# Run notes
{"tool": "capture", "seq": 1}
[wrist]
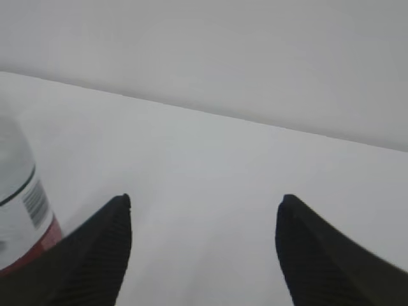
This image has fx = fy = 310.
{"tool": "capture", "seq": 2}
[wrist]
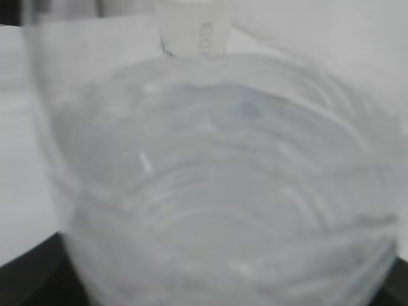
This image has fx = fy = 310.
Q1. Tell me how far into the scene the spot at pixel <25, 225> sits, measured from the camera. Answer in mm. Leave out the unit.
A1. 223

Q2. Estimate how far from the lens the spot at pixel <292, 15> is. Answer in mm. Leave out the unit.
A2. 471

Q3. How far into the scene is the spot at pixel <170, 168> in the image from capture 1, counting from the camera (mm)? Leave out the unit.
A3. 365

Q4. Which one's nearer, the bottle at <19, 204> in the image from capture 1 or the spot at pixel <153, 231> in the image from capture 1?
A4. bottle at <19, 204> in the image from capture 1

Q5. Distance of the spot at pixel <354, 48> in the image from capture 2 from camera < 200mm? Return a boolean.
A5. false

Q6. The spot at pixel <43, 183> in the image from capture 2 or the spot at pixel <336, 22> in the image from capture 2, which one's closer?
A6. spot at pixel <43, 183> in the image from capture 2

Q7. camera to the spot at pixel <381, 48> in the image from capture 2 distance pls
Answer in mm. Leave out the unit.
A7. 379

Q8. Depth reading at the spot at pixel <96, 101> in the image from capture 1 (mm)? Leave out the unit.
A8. 514

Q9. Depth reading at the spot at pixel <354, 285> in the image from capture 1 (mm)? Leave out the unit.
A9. 66

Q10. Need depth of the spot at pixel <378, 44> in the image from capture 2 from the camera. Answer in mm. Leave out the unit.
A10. 379

